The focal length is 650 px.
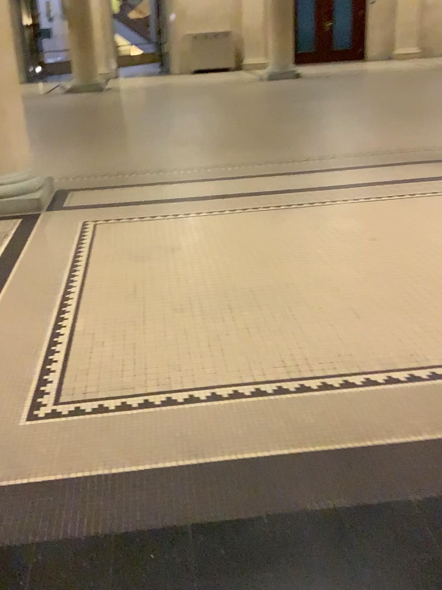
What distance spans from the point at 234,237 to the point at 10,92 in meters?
1.96

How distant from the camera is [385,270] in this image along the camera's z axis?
134 inches

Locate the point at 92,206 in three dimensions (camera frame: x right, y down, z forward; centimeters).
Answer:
(-95, -66, 480)

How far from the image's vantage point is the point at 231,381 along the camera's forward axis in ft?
7.98

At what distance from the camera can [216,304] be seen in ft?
10.1

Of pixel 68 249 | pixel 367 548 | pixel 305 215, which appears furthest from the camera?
pixel 305 215

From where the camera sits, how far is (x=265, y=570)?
1620 mm

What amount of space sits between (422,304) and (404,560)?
62.1 inches

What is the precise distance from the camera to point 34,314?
3.07 m

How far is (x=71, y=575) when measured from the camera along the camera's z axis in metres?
1.62

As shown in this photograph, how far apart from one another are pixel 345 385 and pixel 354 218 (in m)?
2.11

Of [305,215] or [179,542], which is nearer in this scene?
[179,542]

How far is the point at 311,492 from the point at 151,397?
74 centimetres

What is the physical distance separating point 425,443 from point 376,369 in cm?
48

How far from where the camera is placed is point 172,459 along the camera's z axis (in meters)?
2.05

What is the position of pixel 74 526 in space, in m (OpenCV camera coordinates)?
(-0.39, 0.62, 1.79)

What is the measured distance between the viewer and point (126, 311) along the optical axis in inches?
121

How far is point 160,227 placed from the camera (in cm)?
426

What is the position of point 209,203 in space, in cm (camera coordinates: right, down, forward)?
(-8, -67, 478)

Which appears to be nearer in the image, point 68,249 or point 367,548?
point 367,548

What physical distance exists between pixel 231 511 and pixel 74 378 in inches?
37.0

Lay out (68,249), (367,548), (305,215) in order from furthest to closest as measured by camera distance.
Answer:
(305,215)
(68,249)
(367,548)
